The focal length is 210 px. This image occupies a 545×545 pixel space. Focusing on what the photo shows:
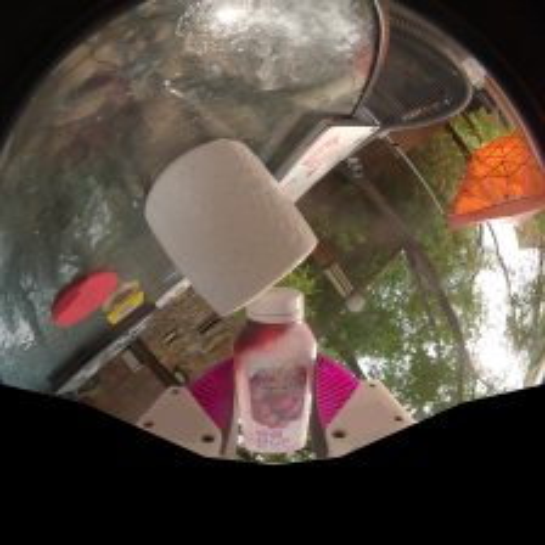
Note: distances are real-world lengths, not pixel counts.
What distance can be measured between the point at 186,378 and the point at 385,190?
4.470 metres

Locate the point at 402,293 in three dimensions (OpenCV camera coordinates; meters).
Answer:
(1.914, 0.325, 2.732)

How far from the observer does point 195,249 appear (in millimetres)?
115

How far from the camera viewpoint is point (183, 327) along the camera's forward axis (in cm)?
305.5

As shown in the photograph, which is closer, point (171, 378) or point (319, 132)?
point (319, 132)

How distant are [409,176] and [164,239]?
3.750 metres

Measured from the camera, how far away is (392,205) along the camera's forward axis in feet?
9.100

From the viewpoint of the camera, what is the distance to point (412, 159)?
2.531 meters

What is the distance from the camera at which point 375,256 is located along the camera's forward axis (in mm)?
2859

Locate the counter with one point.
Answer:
(98, 183)

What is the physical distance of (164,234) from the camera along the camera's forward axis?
12.2 cm

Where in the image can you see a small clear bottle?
[273,378]

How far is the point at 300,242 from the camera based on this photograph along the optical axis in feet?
0.390

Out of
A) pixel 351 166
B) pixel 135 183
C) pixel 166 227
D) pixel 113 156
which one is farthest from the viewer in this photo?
pixel 351 166

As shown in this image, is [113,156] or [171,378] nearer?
[113,156]

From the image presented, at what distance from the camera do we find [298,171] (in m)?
0.242

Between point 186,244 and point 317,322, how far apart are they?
290.5cm

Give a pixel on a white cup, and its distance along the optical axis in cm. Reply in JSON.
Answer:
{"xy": [227, 227], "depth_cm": 11.0}

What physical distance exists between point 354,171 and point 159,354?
14.161 ft

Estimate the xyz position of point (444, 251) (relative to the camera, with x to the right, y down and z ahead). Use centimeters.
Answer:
(265.8, -30.4, 249.7)
